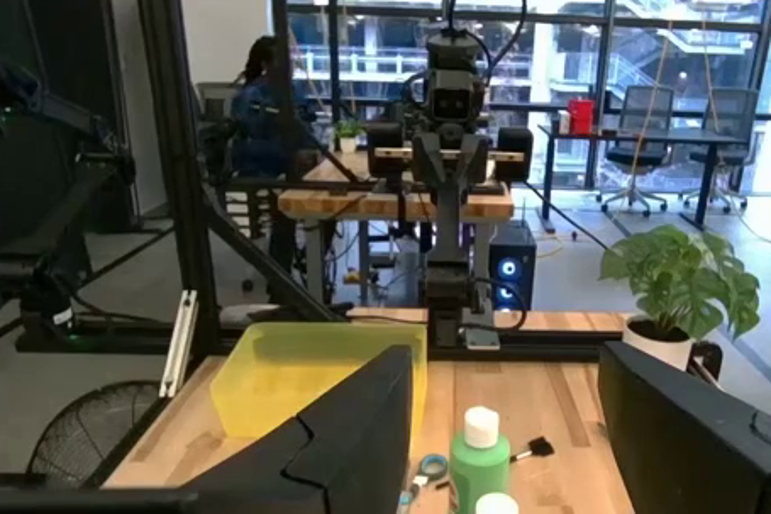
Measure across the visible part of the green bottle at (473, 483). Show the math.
True span: about 4.5 cm
Edges: (451, 483), (507, 485)
Span in the image = sqrt((507 - 451)^2 + (485 - 483)^2) = 56 px
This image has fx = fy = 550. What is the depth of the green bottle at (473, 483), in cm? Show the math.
Distance = focal length * true span / span in the image = 550 * 4.5 / 56 = 44.2 cm
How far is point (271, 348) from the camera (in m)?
0.800
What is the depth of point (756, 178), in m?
4.971
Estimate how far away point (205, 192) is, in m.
0.747
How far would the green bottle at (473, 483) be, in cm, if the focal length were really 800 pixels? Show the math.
Distance = focal length * true span / span in the image = 800 * 4.5 / 56 = 64.3 cm
